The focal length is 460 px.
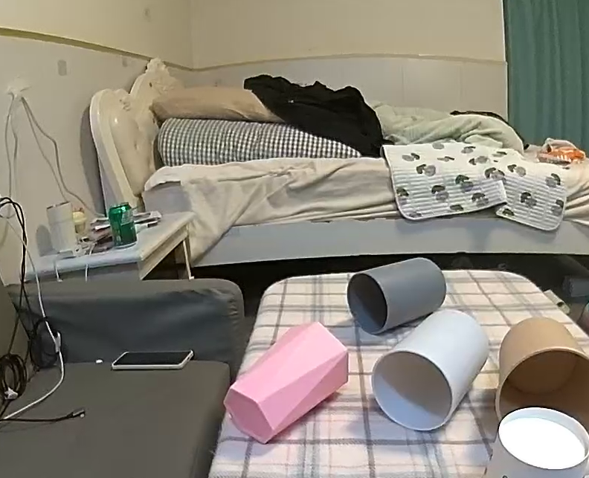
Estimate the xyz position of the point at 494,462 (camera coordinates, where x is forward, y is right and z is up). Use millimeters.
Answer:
(199, 104, -111)

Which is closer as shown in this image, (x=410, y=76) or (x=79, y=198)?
(x=79, y=198)

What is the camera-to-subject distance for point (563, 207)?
1.496 meters

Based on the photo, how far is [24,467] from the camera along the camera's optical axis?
57.3cm

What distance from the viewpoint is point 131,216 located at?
1147 millimetres

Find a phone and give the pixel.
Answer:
(152,360)

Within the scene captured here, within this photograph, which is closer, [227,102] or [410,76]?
[227,102]

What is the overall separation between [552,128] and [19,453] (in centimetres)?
345.6

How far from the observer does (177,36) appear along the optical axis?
2.598m

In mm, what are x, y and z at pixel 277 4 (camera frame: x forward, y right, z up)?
(2803, -143, 1601)

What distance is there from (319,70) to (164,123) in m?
1.378

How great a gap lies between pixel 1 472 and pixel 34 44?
4.065ft

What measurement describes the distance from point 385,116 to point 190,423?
5.822ft

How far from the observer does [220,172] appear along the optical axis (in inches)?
65.23

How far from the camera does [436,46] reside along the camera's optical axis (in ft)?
9.233

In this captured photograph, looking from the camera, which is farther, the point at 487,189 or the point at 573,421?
the point at 487,189

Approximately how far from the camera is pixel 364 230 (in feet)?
5.195

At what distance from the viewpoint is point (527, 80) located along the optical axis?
2828mm
